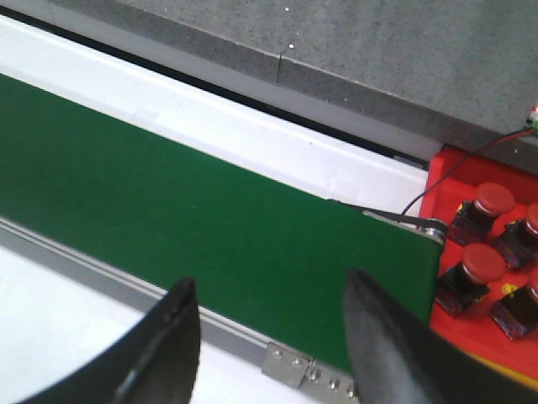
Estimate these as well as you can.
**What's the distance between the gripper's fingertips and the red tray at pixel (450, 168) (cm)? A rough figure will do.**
45 cm away.

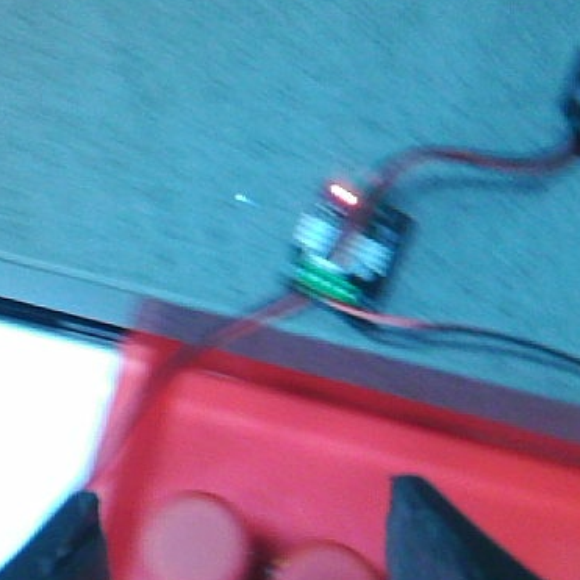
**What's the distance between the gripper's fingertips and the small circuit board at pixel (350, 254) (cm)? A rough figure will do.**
17 cm away.

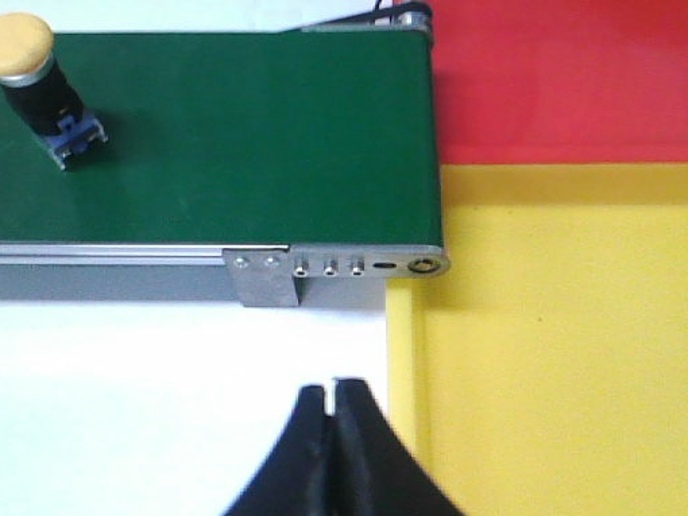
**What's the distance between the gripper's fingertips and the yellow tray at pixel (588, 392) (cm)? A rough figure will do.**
28 cm away.

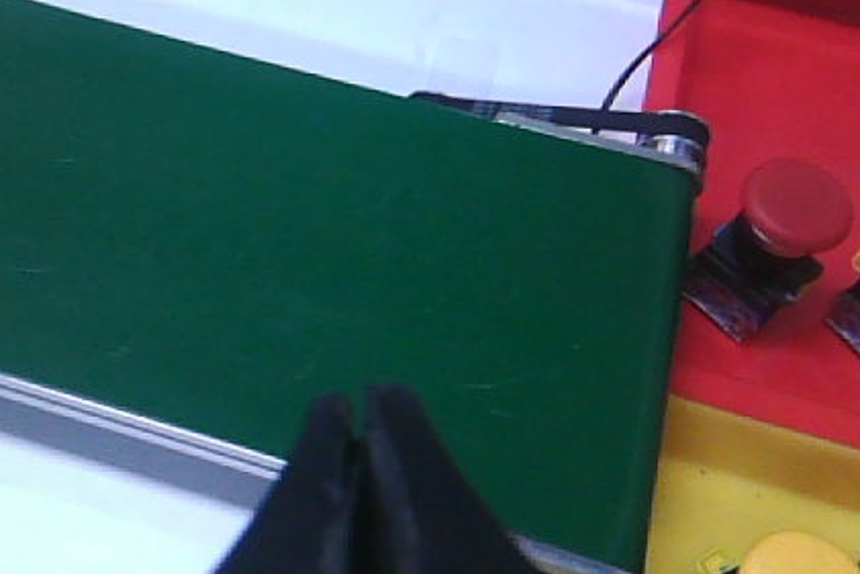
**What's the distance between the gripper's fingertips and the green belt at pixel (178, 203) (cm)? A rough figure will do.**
25 cm away.

